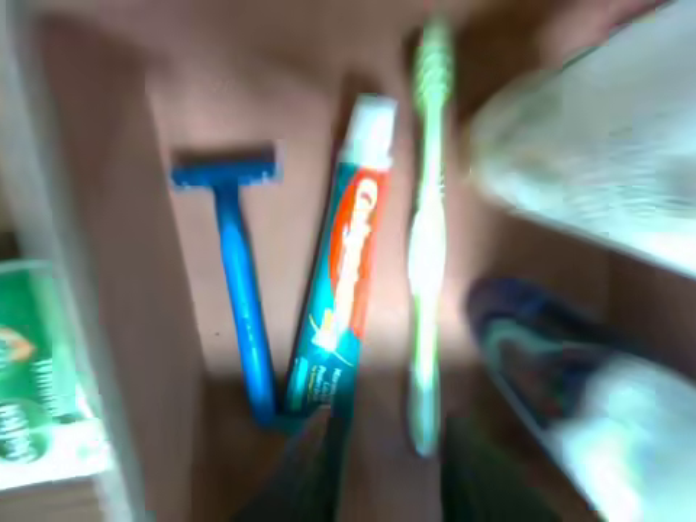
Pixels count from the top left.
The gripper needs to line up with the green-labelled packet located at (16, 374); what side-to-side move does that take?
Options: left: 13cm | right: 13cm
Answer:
left: 13cm
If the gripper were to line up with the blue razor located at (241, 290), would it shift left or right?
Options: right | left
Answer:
left
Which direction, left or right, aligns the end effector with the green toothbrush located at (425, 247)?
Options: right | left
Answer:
right
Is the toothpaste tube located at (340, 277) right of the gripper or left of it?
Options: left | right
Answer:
left
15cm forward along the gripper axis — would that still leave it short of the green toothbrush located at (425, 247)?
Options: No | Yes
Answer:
No
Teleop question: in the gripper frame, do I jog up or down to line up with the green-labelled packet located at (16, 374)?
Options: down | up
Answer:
down
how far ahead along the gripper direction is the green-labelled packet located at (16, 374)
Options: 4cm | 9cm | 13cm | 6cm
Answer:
6cm
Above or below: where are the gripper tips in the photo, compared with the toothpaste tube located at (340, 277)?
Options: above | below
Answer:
below
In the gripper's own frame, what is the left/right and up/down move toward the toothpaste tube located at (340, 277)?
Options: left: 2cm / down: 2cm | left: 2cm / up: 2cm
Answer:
left: 2cm / down: 2cm
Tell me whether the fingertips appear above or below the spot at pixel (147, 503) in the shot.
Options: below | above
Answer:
above
